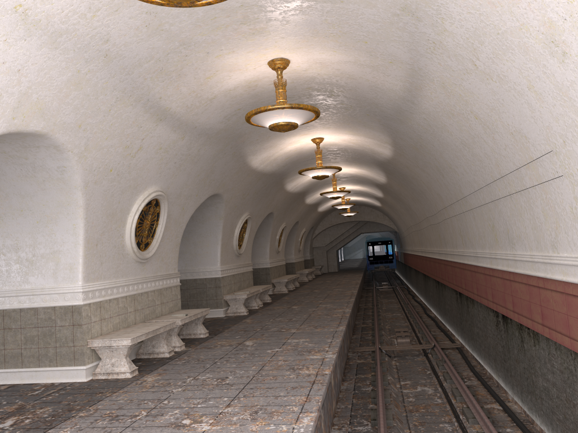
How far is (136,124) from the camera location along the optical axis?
21.3ft

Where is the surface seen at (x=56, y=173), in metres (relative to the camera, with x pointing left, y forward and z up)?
(2.78, 5.99, 0.52)

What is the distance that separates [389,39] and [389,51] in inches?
12.0

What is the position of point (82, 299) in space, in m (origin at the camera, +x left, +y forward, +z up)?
(2.67, 6.46, -1.07)

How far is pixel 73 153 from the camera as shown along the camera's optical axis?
18.9 feet

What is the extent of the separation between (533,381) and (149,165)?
20.1 feet

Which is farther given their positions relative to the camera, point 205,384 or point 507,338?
point 507,338

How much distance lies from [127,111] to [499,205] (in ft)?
16.4

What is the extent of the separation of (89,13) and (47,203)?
283cm

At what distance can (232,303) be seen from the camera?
1242 centimetres

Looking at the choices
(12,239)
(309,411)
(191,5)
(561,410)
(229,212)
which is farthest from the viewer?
(229,212)

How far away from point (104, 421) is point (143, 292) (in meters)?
3.58

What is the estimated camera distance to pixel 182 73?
620 centimetres

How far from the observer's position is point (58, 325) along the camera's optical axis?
21.3 feet

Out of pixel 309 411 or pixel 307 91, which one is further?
pixel 307 91

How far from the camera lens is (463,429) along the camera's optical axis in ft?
22.1

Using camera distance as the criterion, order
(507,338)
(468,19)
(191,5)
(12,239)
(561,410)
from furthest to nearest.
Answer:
(507,338), (12,239), (561,410), (468,19), (191,5)

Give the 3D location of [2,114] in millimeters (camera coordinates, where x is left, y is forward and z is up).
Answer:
(2595, 4534, 923)

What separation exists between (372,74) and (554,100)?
122 inches

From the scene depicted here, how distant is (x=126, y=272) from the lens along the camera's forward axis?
303 inches

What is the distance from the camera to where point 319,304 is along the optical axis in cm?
1356

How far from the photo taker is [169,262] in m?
9.31

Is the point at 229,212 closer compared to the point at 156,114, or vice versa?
the point at 156,114
